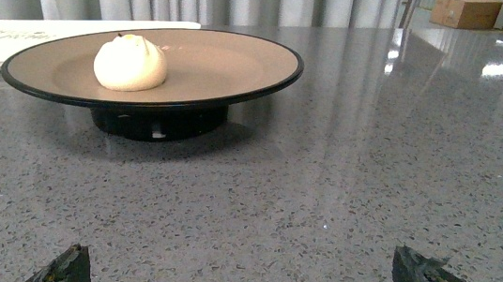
### Check whether the plate located at (216, 67) sits less than 40 centimetres away from the jaw tips.
yes

